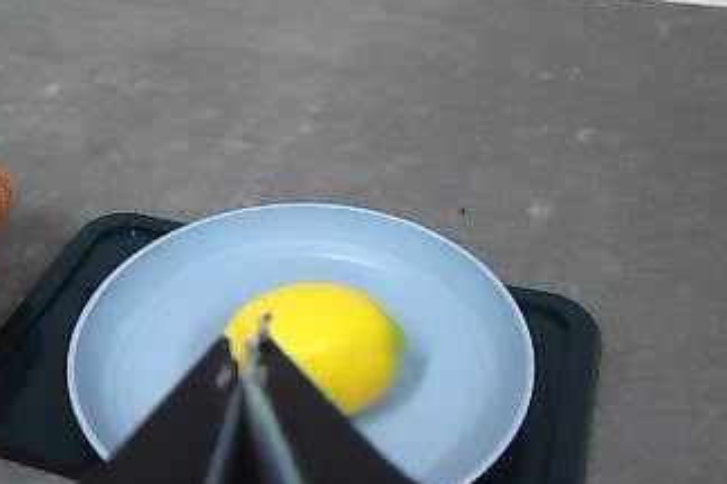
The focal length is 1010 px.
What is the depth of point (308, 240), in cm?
50.8
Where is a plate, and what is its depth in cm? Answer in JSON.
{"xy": [456, 402], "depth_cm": 43.2}
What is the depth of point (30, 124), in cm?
64.9
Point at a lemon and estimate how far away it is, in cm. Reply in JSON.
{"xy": [342, 339], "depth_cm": 40.4}
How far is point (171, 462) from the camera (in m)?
0.094
